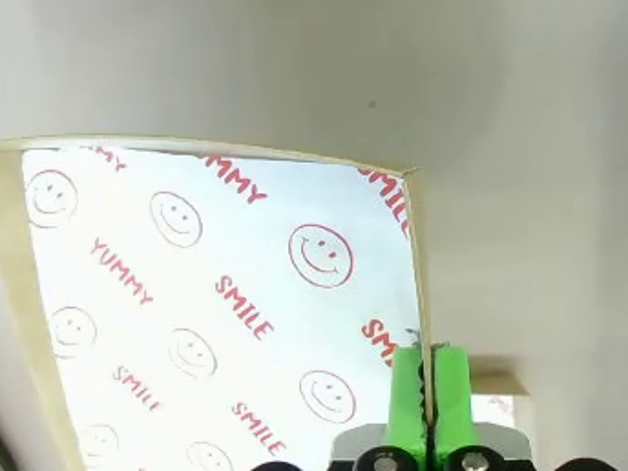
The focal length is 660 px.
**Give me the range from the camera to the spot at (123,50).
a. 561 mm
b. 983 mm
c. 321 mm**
c.

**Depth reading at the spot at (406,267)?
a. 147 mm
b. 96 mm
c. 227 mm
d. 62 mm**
a.

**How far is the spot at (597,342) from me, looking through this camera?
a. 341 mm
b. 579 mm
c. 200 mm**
a.

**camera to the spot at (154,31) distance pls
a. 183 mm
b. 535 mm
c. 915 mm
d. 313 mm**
d.

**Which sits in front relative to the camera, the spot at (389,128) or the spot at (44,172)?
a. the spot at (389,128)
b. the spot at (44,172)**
b.

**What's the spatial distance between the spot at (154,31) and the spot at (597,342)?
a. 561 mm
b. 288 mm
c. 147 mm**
b.

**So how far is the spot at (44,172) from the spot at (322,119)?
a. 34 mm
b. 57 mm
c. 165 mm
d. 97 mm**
c.

